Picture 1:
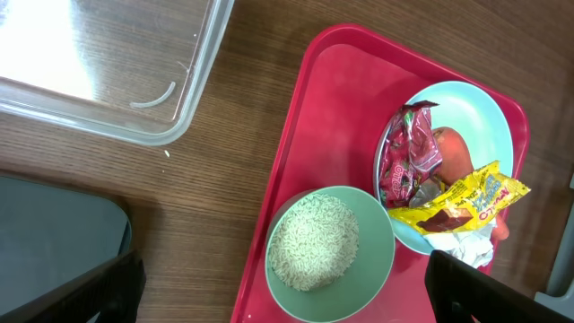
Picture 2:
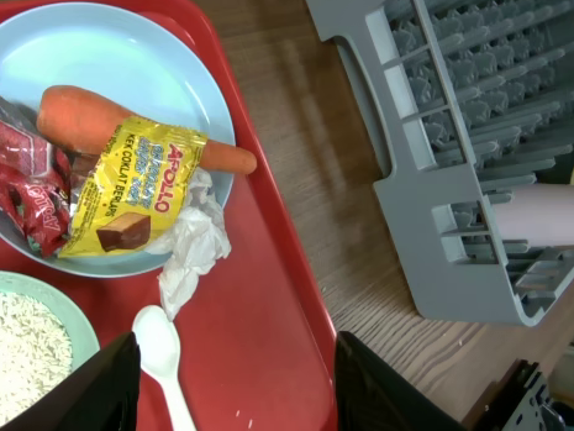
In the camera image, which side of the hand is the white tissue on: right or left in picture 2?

left

